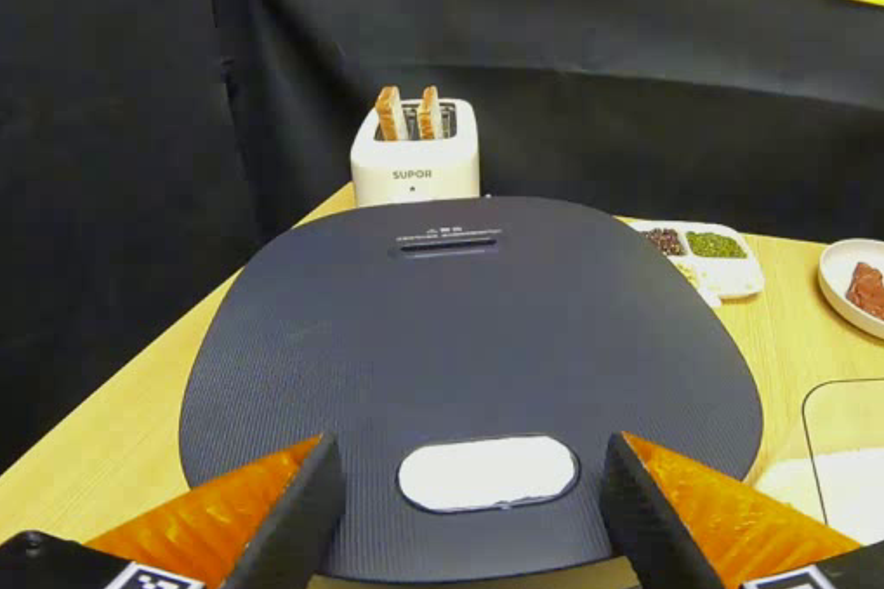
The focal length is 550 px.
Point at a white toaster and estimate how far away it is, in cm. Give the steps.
Pixel: (417, 153)
Opposite edges: (352, 156), (478, 145)
Apparent span = √((478 − 352)² + (156 − 145)²) = 126 px
Real span ≈ 11.1 cm
Distance from the camera = focal length × real span / apparent span = 550 × 11.1 / 126 = 48.5 cm
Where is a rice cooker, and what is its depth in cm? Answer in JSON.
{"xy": [474, 372], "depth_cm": 17.4}
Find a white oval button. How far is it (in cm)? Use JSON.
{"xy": [490, 473], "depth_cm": 13.9}
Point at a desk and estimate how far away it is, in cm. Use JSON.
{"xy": [117, 449], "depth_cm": 31.6}
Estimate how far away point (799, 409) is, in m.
0.355
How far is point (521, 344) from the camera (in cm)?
18.5
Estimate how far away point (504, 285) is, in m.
0.213
